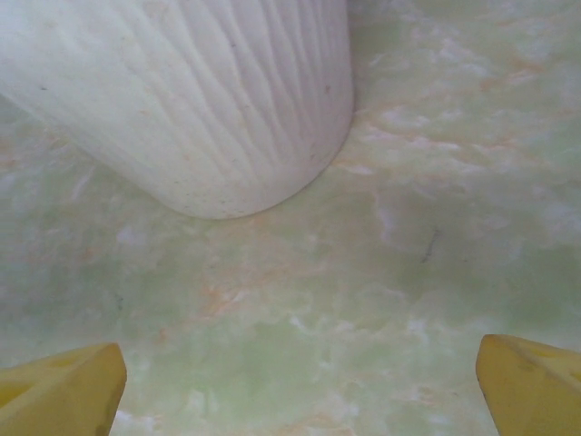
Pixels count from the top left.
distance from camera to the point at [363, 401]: 22 cm
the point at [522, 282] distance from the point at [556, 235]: 4 cm
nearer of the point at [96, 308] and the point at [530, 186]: The point at [530, 186]
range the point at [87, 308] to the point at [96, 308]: 1 cm
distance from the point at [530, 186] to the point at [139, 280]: 31 cm
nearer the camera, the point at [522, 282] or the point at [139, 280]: The point at [522, 282]
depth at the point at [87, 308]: 30 cm
